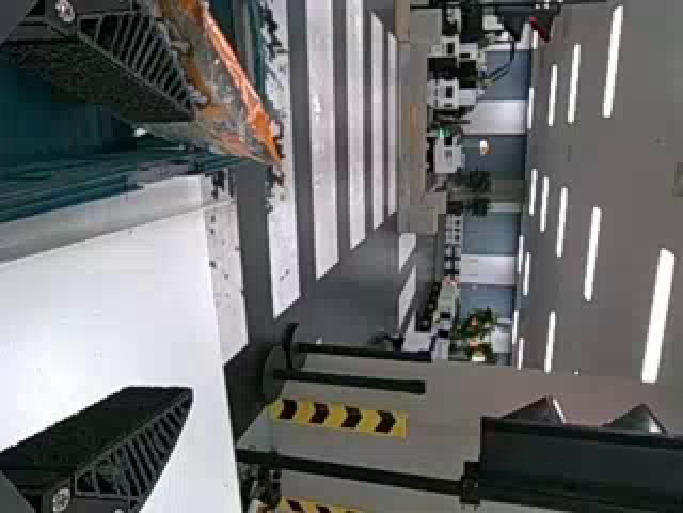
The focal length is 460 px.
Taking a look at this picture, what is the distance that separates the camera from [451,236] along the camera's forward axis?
588.58 inches

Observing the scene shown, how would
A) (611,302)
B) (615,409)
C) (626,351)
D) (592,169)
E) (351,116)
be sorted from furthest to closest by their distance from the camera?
(592,169), (611,302), (626,351), (351,116), (615,409)

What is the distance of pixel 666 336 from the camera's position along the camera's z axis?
3606mm

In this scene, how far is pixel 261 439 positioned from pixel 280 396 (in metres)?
0.258

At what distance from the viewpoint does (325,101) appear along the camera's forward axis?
11.134 ft

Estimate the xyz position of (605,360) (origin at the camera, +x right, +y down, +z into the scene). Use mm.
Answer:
(3051, 1201, 5172)

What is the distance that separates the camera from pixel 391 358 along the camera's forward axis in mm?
2848

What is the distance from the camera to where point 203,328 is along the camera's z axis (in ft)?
2.152

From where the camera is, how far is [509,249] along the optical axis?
1449.2 cm

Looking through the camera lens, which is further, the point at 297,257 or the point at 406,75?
the point at 406,75

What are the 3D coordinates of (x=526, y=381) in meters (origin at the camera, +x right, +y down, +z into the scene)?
(1.169, 0.792, 2.864)

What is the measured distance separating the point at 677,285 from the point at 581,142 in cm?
411.5

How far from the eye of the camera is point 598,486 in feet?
5.061

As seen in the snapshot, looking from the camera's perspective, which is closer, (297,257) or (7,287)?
(7,287)

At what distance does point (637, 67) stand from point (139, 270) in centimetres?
560.0

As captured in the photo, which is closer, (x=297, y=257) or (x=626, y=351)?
(x=297, y=257)

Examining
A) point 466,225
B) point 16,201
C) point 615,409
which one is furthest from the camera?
point 466,225

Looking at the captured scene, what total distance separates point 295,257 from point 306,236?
9.17 inches

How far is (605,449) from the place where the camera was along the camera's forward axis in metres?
1.557

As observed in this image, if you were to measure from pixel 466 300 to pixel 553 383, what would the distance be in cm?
1259.9

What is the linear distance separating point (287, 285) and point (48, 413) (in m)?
2.451

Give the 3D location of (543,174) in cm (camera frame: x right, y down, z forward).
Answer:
(471.4, -192.5, 1053.4)

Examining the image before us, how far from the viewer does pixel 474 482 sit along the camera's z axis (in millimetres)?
1620
